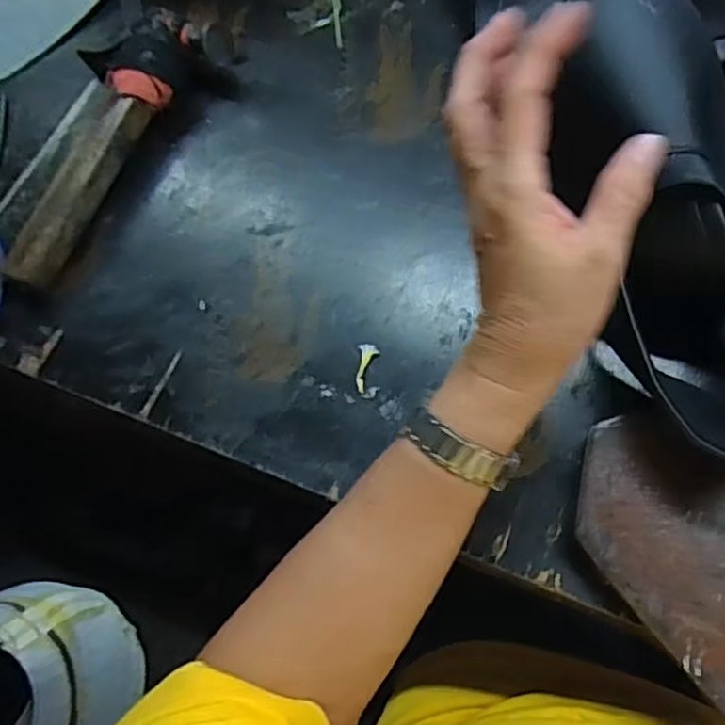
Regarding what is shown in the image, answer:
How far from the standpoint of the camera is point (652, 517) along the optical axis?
1.068 ft

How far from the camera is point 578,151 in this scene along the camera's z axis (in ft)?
1.031

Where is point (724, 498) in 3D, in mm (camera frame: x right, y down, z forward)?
(200, 75, 321)

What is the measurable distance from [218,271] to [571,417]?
25.3 centimetres

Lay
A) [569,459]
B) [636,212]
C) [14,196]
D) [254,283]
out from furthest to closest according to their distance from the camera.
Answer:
1. [14,196]
2. [254,283]
3. [569,459]
4. [636,212]

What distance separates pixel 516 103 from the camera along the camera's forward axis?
0.888ft

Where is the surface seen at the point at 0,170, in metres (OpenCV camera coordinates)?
(-0.244, -0.133, 0.533)

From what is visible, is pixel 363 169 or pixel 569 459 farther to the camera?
pixel 363 169

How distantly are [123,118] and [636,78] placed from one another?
34.4 cm

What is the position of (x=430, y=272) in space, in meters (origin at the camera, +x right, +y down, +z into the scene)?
(0.050, -0.059, 0.435)

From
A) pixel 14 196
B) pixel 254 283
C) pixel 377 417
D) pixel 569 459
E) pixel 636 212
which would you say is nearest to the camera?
pixel 636 212

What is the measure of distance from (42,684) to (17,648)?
2.9cm

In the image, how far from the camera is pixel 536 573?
0.349 metres

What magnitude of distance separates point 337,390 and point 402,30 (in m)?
0.287

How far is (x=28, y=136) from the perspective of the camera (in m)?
0.544

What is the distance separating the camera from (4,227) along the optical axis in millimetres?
509

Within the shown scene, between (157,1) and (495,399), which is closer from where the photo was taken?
(495,399)

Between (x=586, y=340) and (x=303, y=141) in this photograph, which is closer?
(x=586, y=340)

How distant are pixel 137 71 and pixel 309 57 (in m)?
0.117

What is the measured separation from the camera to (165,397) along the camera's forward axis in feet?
1.450

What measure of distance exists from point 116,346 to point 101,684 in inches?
9.21

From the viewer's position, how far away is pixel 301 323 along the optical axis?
1.450ft

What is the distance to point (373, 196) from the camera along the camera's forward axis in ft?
1.535
